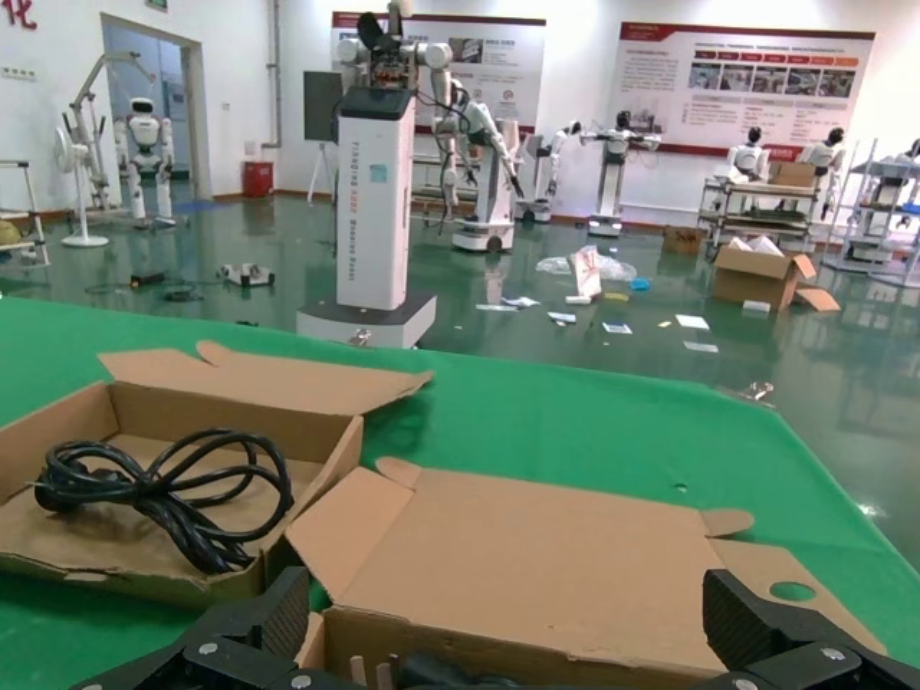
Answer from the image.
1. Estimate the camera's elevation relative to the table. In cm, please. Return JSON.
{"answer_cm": 28.4}
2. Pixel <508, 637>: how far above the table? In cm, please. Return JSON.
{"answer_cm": 5.4}
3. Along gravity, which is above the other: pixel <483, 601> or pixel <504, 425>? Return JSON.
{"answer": "pixel <483, 601>"}
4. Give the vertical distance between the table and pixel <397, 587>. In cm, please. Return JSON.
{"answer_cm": 4.8}
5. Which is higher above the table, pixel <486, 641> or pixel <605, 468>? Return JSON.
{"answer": "pixel <486, 641>"}
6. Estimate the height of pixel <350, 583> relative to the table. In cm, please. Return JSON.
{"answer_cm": 5.1}
